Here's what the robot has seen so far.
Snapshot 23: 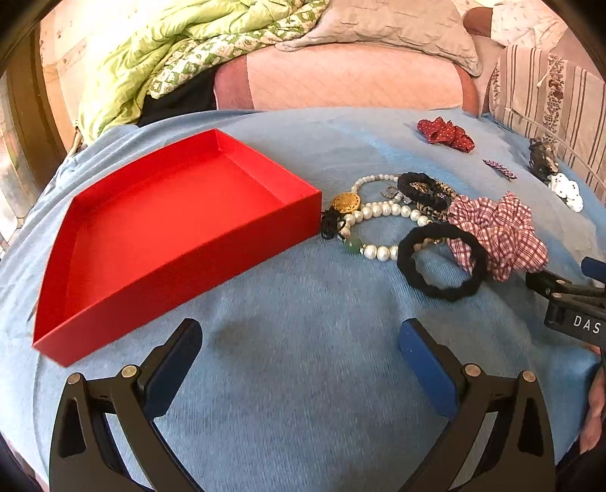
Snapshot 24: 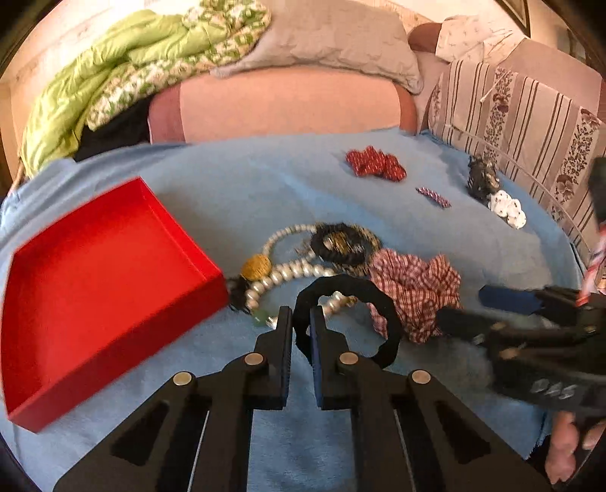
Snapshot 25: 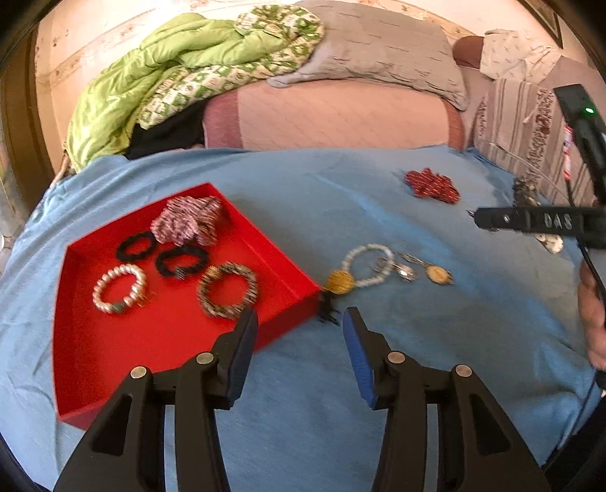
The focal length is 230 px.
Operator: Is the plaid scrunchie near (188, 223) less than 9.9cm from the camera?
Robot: No
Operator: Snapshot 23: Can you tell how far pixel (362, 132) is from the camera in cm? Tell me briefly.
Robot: About 31.5cm.
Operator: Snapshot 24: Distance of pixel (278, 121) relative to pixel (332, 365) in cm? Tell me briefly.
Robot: I get 58.1cm.
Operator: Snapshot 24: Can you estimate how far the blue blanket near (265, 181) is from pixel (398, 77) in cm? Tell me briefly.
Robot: approx 64.5cm
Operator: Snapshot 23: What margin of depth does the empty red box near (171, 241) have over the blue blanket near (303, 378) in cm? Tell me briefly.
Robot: That's about 7.2cm.
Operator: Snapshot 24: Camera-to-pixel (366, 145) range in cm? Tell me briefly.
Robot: Depth: 48.4cm.
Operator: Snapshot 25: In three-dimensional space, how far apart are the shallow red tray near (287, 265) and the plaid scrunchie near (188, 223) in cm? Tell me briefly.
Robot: It's about 12.7cm.
